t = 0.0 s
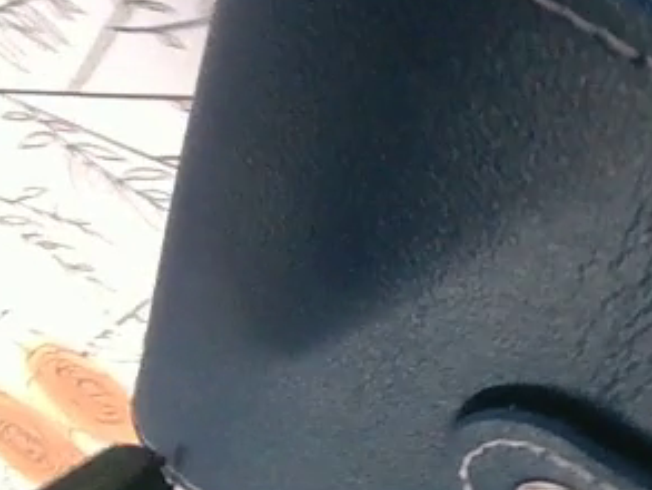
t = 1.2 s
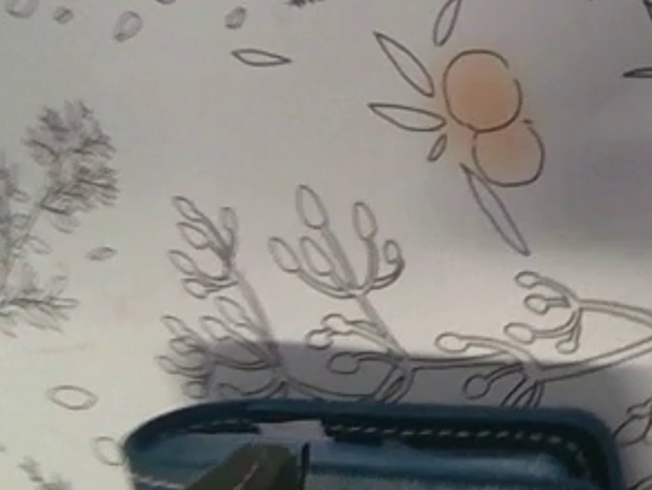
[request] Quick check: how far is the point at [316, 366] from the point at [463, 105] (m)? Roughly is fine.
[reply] 0.05 metres
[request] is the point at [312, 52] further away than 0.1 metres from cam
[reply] Yes
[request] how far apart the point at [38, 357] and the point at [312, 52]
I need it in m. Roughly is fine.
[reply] 0.09 metres
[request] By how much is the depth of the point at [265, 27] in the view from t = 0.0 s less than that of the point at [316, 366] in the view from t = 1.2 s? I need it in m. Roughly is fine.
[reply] 0.07 metres
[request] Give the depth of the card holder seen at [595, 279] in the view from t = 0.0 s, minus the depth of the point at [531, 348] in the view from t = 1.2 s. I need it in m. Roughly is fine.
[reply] -0.05 metres
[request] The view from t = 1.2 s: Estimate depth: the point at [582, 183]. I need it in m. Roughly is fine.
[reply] 0.11 metres
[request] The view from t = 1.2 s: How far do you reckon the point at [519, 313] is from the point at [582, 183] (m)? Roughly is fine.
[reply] 0.02 metres
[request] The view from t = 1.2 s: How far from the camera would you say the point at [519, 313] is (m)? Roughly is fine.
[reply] 0.12 metres
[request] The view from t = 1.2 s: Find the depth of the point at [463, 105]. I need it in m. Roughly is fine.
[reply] 0.11 metres
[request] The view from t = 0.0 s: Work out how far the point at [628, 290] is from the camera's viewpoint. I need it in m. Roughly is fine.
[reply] 0.07 metres
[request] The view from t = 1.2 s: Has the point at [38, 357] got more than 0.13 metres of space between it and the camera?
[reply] Yes
